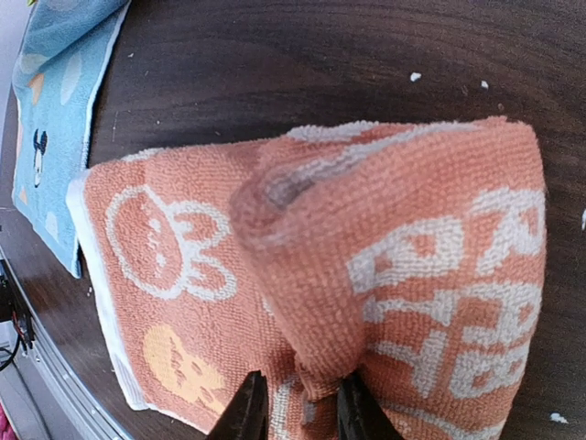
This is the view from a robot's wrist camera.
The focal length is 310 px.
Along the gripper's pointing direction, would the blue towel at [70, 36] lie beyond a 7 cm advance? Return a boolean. True
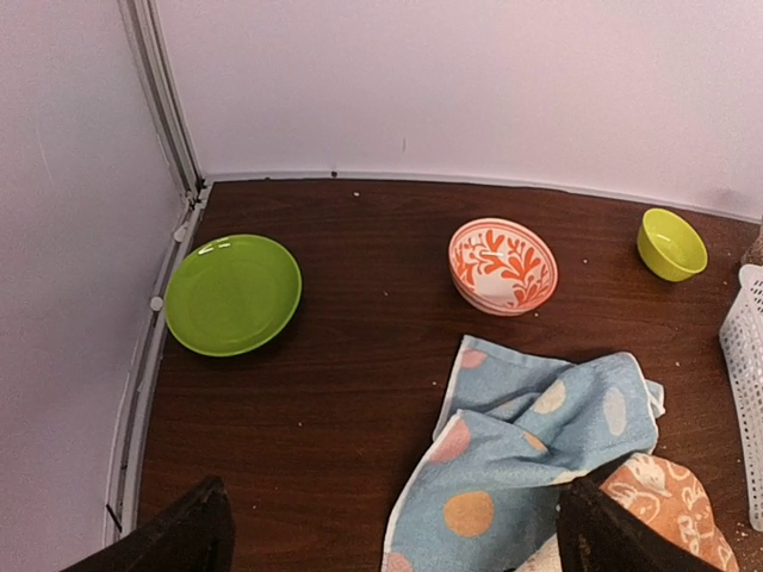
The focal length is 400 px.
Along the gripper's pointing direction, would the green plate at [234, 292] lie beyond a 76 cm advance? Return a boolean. False
